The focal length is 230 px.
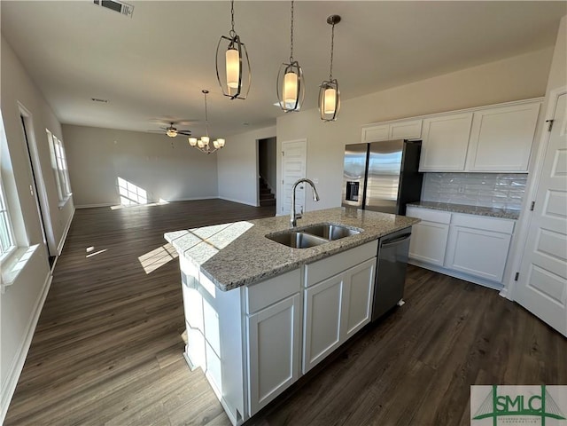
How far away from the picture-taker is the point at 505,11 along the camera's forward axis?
1.97 metres

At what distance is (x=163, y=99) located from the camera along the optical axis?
14.7 ft

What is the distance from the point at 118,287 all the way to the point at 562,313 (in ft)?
14.6

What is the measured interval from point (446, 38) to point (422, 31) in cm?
33

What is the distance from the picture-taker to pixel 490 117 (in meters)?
2.75

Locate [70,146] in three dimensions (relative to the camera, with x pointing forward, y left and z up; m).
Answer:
(7.47, 6.88, 2.13)

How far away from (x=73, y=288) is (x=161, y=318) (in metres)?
1.39

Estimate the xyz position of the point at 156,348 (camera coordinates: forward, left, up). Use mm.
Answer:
(1849, 1015, -1079)

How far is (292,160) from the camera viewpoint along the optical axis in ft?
19.1

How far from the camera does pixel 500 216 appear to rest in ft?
8.51

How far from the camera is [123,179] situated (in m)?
8.43

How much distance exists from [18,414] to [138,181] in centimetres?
871

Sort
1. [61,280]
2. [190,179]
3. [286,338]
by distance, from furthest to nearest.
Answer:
[190,179]
[61,280]
[286,338]

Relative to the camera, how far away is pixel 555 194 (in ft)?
6.88

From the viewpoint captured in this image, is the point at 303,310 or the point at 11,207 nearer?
the point at 303,310

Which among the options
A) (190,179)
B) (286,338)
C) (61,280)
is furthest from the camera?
(190,179)

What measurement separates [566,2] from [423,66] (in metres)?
1.24

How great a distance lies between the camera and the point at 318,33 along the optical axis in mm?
2289

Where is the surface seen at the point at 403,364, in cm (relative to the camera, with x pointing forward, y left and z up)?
(172, -89, -112)

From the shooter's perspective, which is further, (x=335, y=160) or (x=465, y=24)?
(x=335, y=160)

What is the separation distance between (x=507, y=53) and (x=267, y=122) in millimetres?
4994

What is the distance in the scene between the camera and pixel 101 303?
244 centimetres

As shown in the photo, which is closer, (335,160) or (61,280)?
(61,280)
